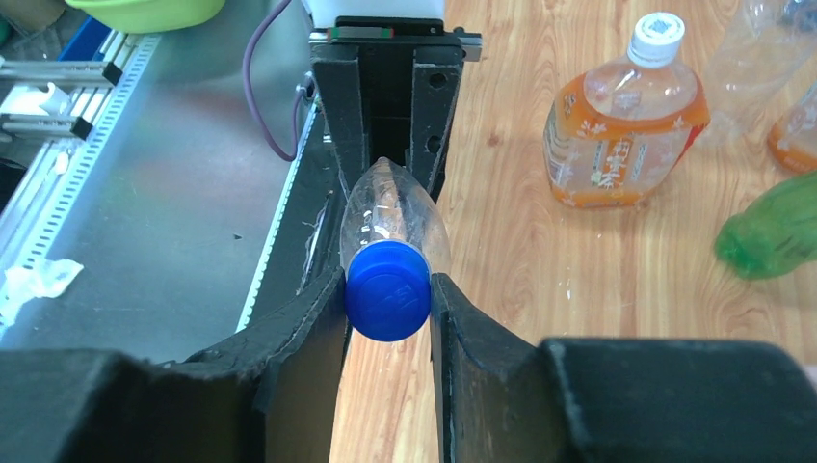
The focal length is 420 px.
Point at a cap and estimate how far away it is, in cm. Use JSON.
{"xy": [389, 275], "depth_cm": 13.5}
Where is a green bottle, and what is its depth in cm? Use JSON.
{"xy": [767, 238], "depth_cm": 31.8}
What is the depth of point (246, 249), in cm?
50.4
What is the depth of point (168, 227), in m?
0.543
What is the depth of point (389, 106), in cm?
21.0
